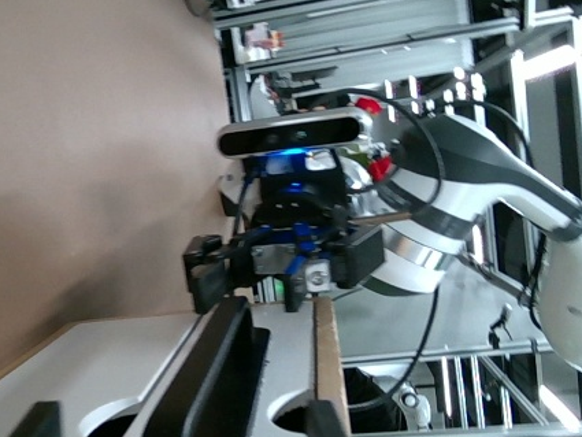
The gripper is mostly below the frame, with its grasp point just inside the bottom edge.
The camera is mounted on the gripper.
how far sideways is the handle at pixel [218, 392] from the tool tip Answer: Estimate: 1 centimetre to the right.
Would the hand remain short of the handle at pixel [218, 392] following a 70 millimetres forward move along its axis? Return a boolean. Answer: False
